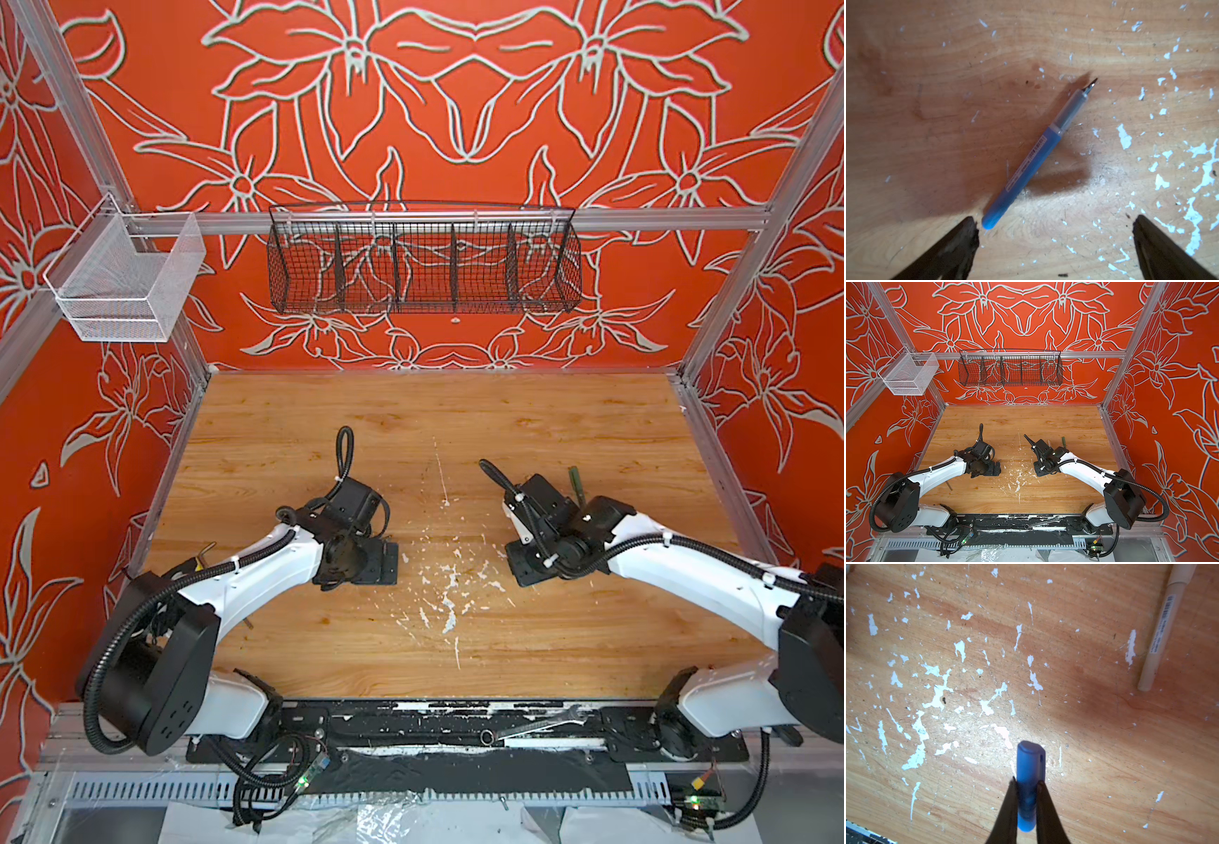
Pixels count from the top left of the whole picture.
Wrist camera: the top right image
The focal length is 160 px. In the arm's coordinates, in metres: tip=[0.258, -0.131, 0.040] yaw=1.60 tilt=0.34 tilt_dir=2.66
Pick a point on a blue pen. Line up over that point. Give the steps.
Blue pen: at (1033, 157)
Where the gripper would land: (1044, 198)
Offset right in the image ~ -0.009 m
Offset up in the image ~ 0.034 m
Image right, in the arm's axes = (cos(yaw), sin(yaw)) = (cos(1.60), sin(1.60)) = (-0.029, 1.000)
Image up, in the arm's axes = (-sin(yaw), cos(yaw)) = (-1.000, -0.029)
Move = offset right * image right + offset up * image up = -0.009 * (-0.029, 1.000) + 0.034 * (-1.000, -0.029) = (-0.034, -0.010) m
Target = tip + move = (0.258, -0.131) + (-0.034, -0.010) = (0.224, -0.141) m
Length of the move = sqrt((-0.034)**2 + (-0.010)**2) = 0.035 m
Lined up to begin with (within 0.02 m)? 0.035 >= 0.02, so no
